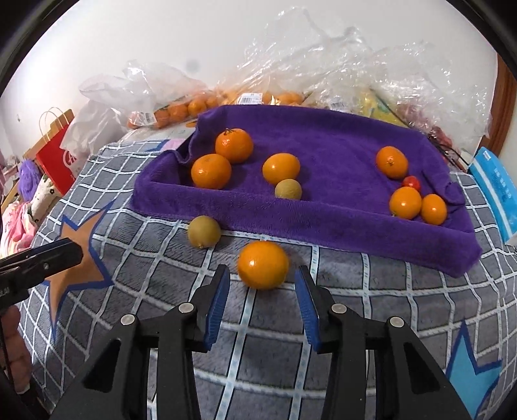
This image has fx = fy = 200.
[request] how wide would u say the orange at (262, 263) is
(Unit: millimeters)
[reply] about 34 mm
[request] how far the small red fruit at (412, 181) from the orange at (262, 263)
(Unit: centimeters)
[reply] about 18.2 cm
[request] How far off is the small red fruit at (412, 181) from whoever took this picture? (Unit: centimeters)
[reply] about 16.8 cm
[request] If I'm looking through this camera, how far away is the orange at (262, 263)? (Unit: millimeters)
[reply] about 123 mm
